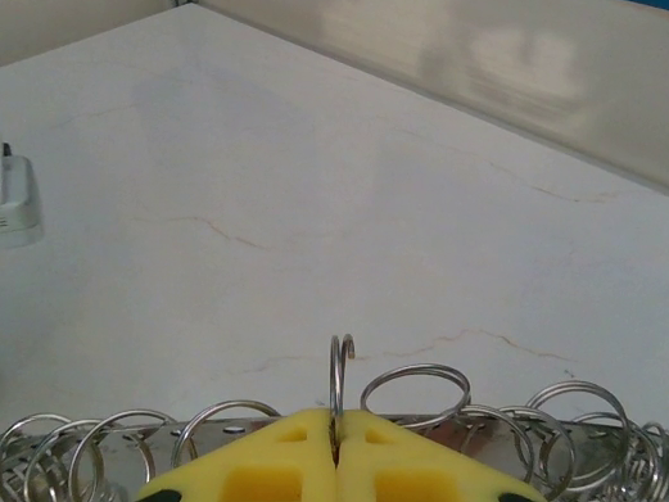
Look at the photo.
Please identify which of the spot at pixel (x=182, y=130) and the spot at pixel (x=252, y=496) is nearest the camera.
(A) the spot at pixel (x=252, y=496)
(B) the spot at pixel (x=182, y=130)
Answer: A
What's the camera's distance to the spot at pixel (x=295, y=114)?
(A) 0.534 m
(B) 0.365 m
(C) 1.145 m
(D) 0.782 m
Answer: A
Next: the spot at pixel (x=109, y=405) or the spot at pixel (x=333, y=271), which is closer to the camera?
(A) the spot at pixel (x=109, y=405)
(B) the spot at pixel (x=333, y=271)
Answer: A
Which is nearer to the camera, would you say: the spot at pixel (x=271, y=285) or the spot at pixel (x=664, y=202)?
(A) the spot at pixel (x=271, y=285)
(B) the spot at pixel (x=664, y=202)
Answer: A
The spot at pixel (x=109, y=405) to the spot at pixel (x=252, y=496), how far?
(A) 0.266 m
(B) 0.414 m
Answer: A
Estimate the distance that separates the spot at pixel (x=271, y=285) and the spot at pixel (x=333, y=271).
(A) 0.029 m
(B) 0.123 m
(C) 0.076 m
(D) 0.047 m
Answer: D
